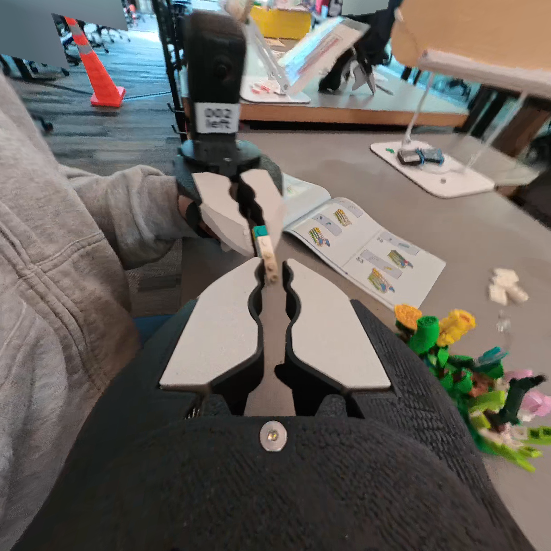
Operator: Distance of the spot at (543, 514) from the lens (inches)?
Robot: Maybe 6.3 in.
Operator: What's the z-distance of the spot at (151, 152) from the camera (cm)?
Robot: About 193.4 cm.
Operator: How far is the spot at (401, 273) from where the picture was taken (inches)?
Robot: Estimated at 11.6 in.
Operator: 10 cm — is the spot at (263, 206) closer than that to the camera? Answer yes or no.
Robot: No.
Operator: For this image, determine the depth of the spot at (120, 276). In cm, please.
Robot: 26.0 cm.
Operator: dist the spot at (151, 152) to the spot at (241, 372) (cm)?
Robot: ~237.8 cm
